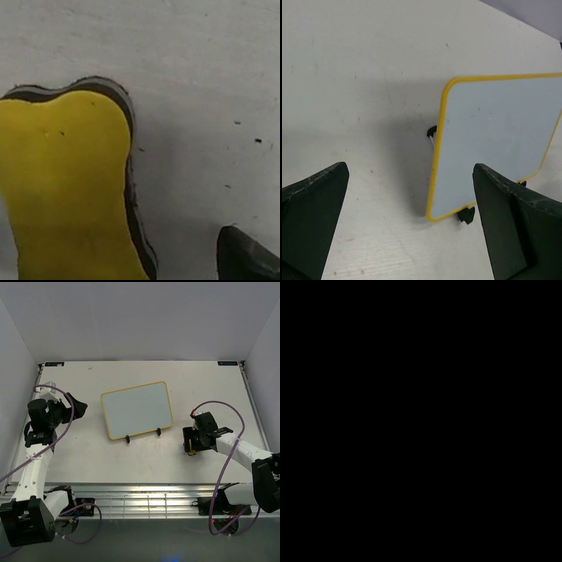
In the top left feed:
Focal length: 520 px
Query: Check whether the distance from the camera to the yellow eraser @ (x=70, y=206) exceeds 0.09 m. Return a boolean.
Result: True
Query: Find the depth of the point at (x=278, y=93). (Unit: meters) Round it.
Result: 0.14 m.
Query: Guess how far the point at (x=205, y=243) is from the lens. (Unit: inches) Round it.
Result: Its depth is about 6 in.
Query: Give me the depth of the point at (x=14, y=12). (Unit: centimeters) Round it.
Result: Its depth is about 14 cm.
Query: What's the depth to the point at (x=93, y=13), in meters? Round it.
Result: It's 0.13 m away.
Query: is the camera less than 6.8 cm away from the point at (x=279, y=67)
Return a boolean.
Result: False
